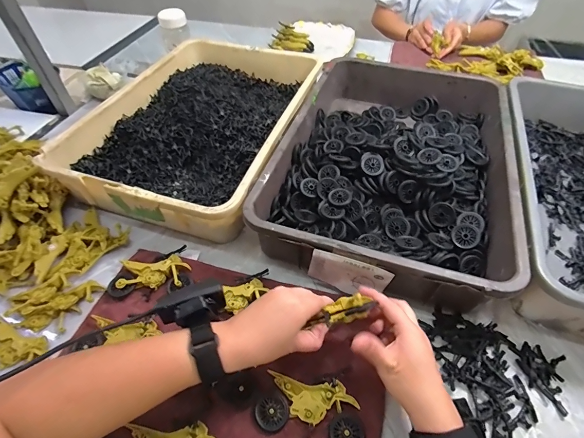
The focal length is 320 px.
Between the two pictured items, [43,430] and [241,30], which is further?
[241,30]

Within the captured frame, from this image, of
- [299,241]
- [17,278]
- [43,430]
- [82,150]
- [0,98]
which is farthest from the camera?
[0,98]

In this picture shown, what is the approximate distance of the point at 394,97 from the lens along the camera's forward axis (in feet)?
2.49

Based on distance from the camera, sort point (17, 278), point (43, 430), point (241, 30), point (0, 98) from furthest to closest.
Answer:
point (241, 30)
point (0, 98)
point (17, 278)
point (43, 430)

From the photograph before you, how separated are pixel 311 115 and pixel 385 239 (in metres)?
0.28

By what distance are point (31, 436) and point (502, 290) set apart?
0.47 metres

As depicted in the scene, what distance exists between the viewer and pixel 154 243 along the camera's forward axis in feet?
1.76

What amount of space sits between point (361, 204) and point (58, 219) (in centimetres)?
49.2

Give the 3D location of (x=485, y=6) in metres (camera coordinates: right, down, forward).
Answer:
(0.582, -0.641, 0.979)

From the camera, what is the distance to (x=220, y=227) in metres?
0.50

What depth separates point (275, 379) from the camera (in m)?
0.39

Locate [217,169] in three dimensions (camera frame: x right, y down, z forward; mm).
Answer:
(-142, -95, 618)

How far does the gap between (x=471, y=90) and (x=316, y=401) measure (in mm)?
677

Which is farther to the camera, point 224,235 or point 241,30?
point 241,30

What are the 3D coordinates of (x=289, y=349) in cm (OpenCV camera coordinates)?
(-0.3, 13.6, 33.7)

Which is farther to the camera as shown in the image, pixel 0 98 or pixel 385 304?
pixel 0 98

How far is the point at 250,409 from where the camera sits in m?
0.37

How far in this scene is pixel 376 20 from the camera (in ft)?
3.78

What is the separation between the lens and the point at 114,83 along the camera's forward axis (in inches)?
31.23

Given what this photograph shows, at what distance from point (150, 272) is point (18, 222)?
0.809 feet

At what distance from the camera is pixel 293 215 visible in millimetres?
526

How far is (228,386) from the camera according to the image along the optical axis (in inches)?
14.99

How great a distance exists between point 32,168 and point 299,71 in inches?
22.85
